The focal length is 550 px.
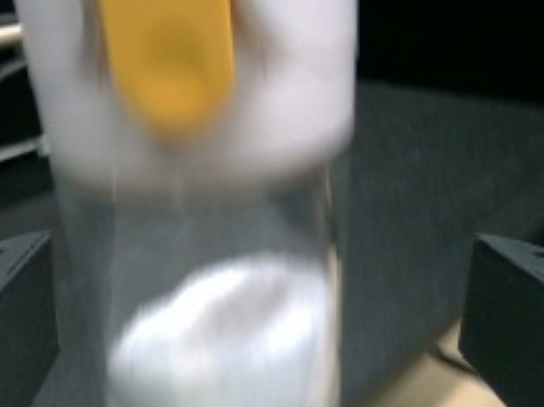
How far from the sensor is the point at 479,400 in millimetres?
475

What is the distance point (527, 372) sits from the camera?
9.1cm

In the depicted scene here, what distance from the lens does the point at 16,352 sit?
0.082m

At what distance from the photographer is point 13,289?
0.081 metres

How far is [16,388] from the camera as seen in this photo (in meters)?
0.081

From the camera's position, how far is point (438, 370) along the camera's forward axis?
1.665ft

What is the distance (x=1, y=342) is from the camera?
77 mm

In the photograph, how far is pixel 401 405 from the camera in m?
0.469
